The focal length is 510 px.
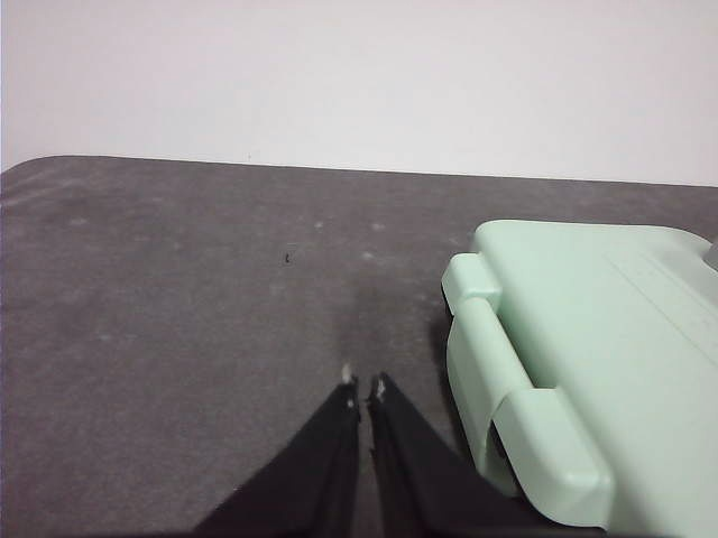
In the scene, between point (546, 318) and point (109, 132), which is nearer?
point (546, 318)

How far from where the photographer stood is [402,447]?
0.085 metres

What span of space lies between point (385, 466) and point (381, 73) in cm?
62.6

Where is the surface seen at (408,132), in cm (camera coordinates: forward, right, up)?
(69.7, 5.7, 18.7)

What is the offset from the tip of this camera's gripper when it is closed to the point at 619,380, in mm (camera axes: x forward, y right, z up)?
(86, 102, -16)

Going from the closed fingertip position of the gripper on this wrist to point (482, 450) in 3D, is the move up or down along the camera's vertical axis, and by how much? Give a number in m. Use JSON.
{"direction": "down", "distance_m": 0.054}

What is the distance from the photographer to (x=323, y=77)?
2.141ft

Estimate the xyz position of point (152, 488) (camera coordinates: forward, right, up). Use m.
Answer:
(0.250, -0.105, -0.107)

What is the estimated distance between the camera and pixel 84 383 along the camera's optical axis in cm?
30.8

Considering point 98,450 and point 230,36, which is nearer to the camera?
point 98,450

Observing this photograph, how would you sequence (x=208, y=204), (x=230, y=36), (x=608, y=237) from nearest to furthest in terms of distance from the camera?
(x=608, y=237)
(x=208, y=204)
(x=230, y=36)

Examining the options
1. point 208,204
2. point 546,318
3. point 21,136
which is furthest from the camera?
point 21,136

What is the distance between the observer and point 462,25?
2.073ft

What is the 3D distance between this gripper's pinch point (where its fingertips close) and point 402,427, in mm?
32

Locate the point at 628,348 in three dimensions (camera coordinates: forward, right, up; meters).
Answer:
(0.230, 0.117, -0.035)

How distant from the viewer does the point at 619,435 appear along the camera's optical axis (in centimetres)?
18.4

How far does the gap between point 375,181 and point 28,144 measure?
0.455 metres

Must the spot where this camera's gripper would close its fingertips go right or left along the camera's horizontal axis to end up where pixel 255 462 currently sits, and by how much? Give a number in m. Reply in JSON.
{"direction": "left", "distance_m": 0.060}

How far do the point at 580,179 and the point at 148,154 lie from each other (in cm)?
60.7

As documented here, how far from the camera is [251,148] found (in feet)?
2.273

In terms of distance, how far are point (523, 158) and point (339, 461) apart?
2.318 feet

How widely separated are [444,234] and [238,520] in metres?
0.486

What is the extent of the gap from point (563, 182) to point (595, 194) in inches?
2.04

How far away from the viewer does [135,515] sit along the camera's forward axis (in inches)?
9.34

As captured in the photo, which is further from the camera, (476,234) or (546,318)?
(476,234)

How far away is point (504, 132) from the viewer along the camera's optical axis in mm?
706

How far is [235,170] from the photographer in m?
0.673
